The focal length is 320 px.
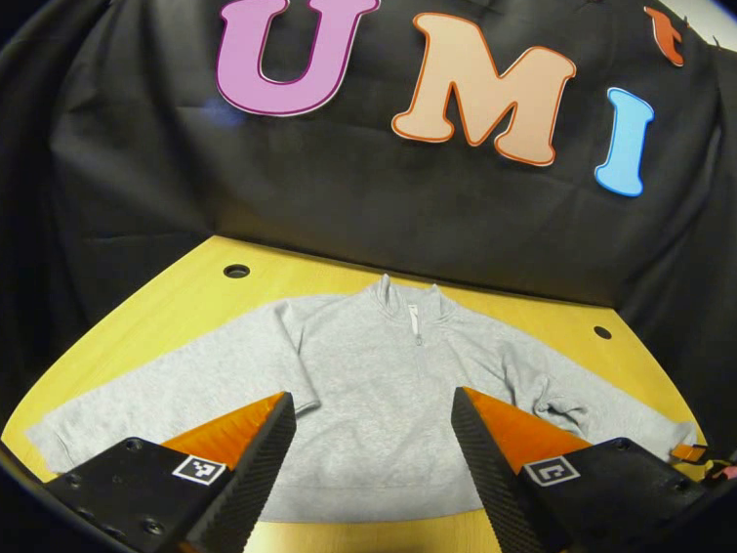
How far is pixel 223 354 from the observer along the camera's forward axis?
1.275ft

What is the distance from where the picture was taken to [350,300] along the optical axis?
55.8cm

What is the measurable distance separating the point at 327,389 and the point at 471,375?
0.216m

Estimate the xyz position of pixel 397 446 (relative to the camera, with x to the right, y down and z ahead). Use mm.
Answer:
(32, 221, 309)

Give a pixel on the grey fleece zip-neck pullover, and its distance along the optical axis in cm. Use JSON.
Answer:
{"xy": [378, 393], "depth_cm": 38.6}

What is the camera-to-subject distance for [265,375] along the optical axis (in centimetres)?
36.8

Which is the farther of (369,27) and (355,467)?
(369,27)

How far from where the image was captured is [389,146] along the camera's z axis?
51.2 centimetres

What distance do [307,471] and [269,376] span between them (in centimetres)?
14.8

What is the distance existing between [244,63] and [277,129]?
174mm

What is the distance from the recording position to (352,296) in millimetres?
570

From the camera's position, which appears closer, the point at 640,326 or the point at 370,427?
the point at 370,427

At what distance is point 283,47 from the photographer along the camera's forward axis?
397 millimetres

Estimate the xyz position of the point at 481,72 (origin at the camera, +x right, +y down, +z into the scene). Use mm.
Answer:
(194, -398, 405)

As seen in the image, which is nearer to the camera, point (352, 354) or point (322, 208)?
point (352, 354)

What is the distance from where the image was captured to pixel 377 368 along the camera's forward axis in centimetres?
42.8

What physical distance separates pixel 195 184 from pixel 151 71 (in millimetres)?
331

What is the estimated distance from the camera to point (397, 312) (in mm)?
553
